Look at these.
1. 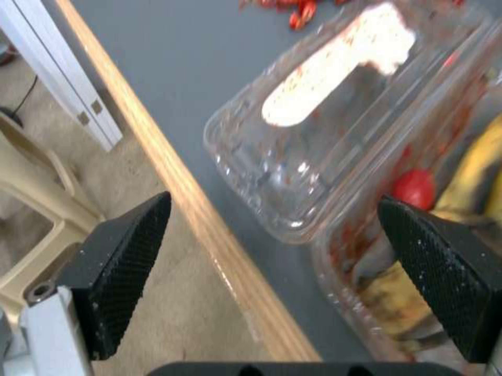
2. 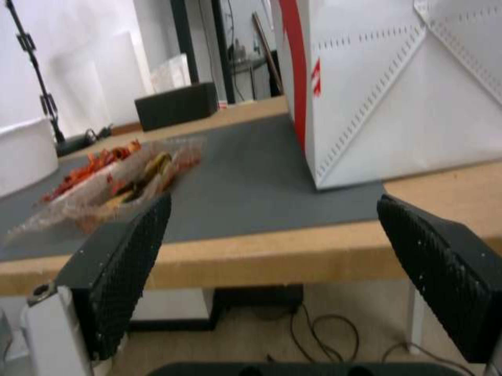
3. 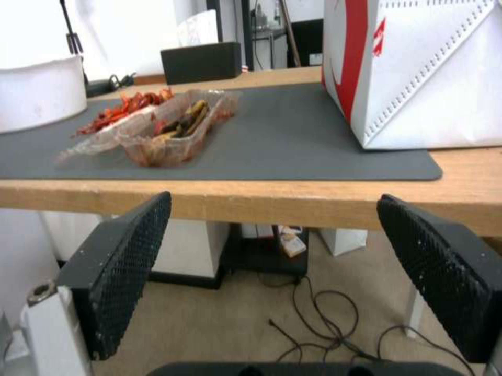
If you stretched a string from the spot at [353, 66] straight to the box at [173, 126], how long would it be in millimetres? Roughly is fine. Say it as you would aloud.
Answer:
Two hundred nineteen millimetres
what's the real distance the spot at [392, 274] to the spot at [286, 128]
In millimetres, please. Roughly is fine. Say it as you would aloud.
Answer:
One thousand one hundred twenty millimetres
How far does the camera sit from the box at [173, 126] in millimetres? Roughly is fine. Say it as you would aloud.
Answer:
Three hundred twenty-six millimetres
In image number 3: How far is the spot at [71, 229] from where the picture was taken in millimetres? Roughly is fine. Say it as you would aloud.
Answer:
One thousand three hundred eighty-four millimetres
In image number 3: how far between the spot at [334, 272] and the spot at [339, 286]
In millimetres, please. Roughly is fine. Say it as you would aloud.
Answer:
Seventy-six millimetres
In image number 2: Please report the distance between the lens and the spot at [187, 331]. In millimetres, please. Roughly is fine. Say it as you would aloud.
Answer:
One thousand two hundred twenty-eight millimetres
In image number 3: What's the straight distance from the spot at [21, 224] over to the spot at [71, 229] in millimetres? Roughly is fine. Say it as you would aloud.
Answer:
Two hundred four millimetres
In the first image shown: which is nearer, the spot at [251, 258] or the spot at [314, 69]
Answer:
The spot at [251, 258]
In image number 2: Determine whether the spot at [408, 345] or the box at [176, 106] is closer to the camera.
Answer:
The box at [176, 106]
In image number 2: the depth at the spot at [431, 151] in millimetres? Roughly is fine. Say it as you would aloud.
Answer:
Two hundred twenty-nine millimetres
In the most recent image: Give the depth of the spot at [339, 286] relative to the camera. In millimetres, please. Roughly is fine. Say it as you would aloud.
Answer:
One thousand one hundred seventy-six millimetres
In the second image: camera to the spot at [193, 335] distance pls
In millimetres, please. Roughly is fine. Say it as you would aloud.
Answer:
One thousand one hundred ninety-seven millimetres
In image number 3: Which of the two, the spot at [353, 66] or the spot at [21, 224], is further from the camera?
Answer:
The spot at [21, 224]
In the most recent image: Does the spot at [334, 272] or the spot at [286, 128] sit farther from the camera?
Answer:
The spot at [334, 272]
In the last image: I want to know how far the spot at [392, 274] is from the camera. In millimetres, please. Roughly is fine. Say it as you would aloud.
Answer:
One thousand two hundred eight millimetres
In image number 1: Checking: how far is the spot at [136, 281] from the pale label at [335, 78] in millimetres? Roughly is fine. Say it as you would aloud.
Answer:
One hundred sixty-two millimetres
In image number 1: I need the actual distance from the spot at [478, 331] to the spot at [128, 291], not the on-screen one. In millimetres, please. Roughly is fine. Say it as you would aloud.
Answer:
One hundred six millimetres
